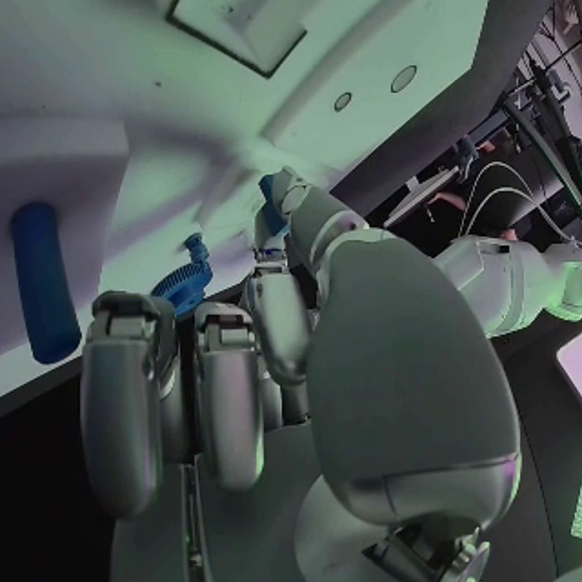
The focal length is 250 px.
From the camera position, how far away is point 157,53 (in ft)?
0.18

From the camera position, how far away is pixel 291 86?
102 mm

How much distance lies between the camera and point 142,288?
0.612 ft

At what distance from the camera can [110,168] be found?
67mm

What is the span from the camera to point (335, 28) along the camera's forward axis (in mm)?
80

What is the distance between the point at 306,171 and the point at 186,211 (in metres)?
0.09

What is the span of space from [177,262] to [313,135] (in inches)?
5.28

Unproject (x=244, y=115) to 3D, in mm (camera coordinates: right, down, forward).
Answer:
(-23, -65, 103)

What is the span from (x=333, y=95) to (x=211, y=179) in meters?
0.08

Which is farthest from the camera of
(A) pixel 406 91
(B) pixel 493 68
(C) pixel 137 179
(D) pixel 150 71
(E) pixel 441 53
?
(B) pixel 493 68

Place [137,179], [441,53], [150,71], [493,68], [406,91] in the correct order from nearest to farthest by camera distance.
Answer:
[150,71] → [137,179] → [441,53] → [406,91] → [493,68]

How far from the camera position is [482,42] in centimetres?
12.9

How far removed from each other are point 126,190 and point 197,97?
4.7 cm

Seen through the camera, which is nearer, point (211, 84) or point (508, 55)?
point (211, 84)

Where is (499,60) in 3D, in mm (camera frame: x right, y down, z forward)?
(242, -221, 170)

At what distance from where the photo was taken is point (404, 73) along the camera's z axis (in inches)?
4.76

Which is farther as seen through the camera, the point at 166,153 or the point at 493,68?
the point at 493,68

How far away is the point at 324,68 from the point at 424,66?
8.8 centimetres

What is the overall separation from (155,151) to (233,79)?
40 mm

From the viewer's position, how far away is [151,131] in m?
0.08

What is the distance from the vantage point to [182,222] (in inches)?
5.88

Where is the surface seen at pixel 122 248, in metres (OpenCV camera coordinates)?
(-0.100, -0.019, 0.126)

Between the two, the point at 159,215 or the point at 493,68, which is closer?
the point at 159,215
